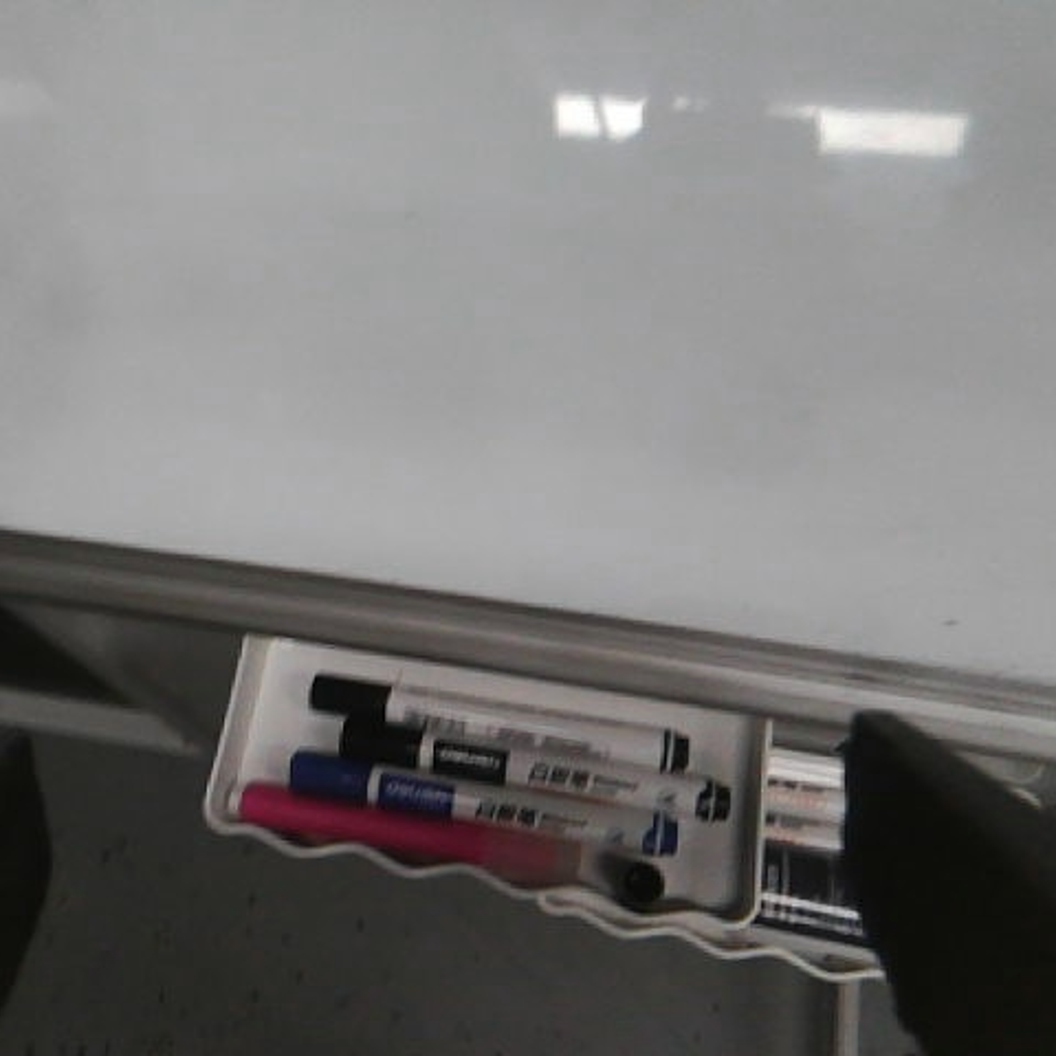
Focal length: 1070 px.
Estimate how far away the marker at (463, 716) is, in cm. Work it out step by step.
Physical size ≈ 14.5 cm
Endpoints: (310, 691), (688, 754)
Size in pixels = √((688 − 310)² + (754 − 691)²) = 383 px
Depth = focal length × physical size ÷ size in pixels = 1070 × 14.5 ÷ 383 = 40.5 cm
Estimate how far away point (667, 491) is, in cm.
23.6
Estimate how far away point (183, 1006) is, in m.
1.030
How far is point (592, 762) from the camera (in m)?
0.395
